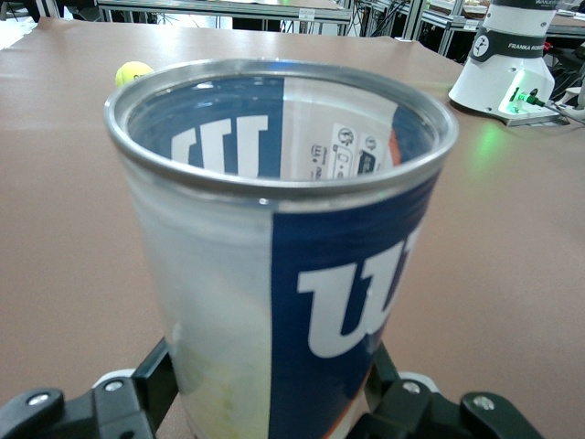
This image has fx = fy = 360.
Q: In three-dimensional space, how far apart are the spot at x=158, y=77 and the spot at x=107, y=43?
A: 101.2 cm
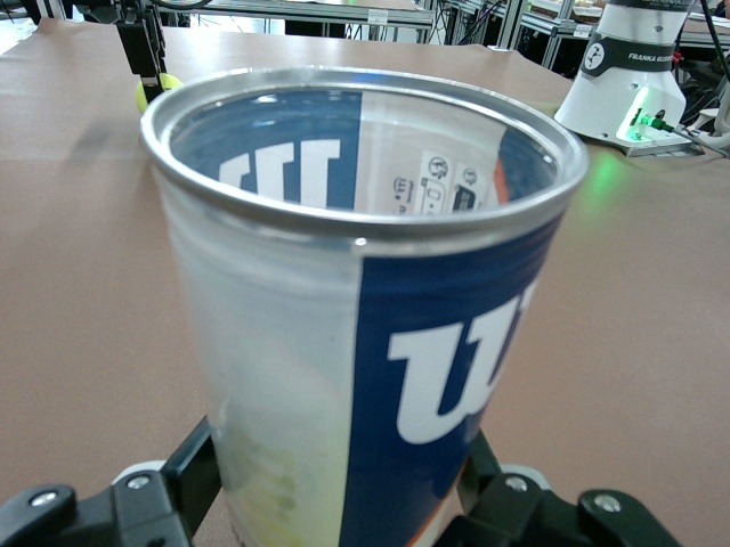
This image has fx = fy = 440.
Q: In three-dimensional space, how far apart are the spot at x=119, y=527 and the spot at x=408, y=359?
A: 7.1 cm
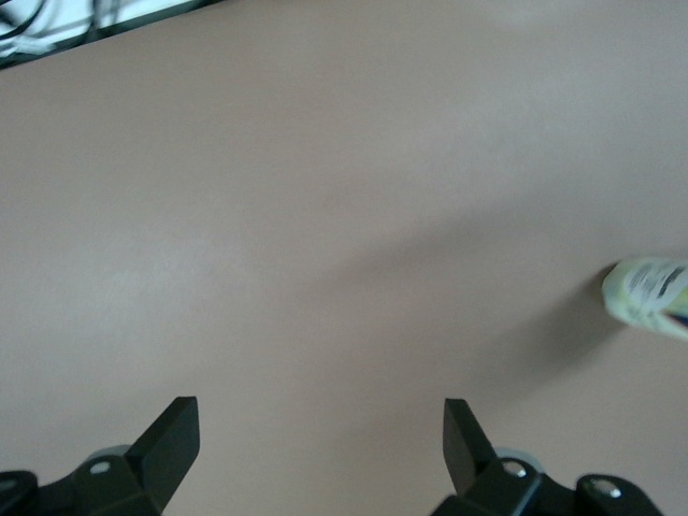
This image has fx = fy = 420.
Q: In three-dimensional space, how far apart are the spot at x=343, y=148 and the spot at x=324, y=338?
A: 20.0 cm
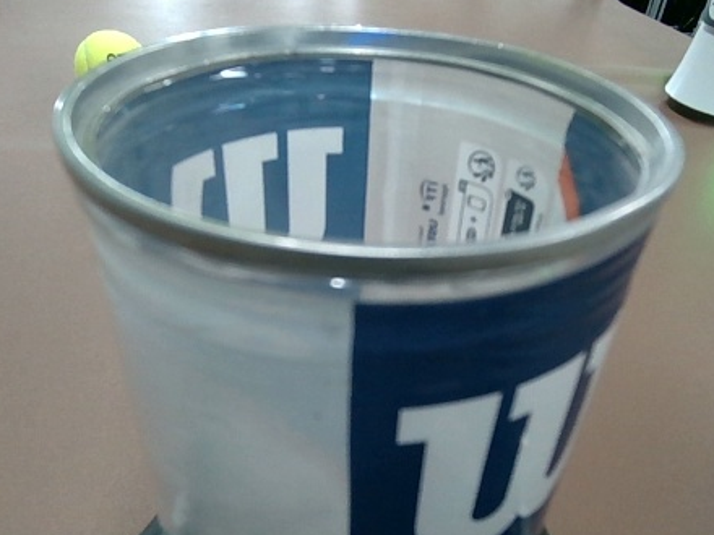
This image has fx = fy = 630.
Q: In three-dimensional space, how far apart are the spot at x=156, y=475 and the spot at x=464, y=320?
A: 6.7 cm
